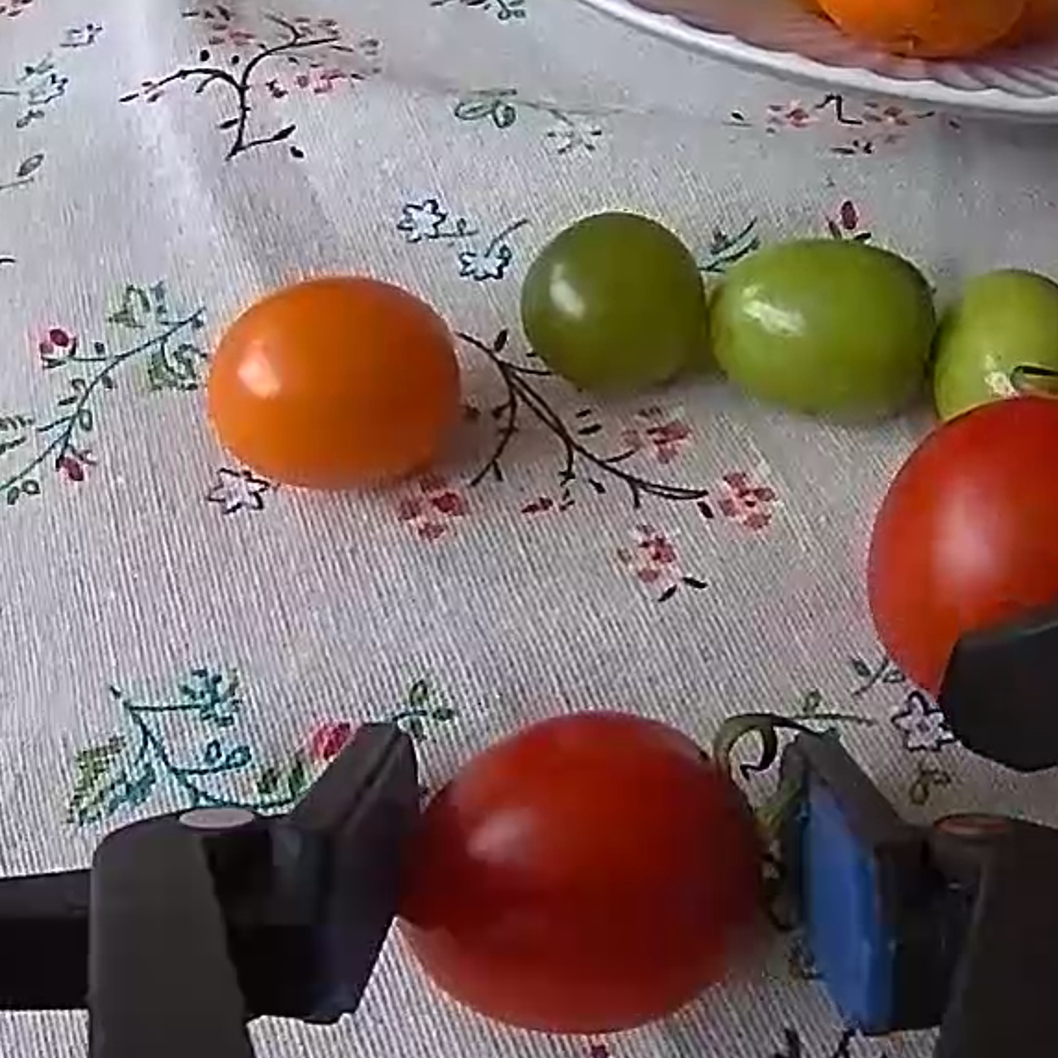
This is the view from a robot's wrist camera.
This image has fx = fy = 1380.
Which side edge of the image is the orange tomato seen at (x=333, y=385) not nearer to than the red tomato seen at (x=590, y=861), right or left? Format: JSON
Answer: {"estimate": "right"}
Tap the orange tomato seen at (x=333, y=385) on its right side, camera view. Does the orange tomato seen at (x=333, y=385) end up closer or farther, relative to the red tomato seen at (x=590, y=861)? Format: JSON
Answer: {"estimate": "farther"}
